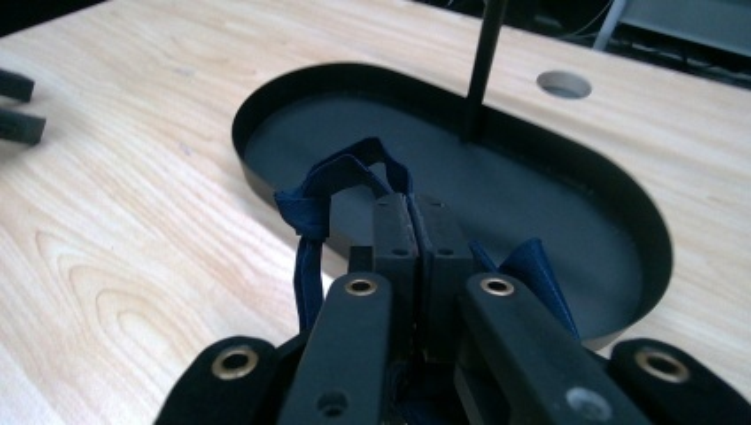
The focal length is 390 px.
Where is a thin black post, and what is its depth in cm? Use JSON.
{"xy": [482, 61], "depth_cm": 24.7}
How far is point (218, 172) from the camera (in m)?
0.286
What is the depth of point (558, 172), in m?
0.273
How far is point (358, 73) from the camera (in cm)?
33.2
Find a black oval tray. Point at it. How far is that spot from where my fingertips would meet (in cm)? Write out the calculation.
Where the fingertips would meet: at (405, 234), depth ≈ 11.2 cm
Black oval tray: at (567, 167), depth ≈ 26.6 cm
Ahead = object depth - fingertip depth = 26.6 - 11.2 = 15.4 cm
Right of the fingertips ≈ 12.5 cm
Down from the fingertips ≈ -3.8 cm
Distance = sqrt(ahead^2 + right^2 + down^2) = sqrt(15.4^2 + 12.5^2 + (-3.8)^2) = 20.2 cm
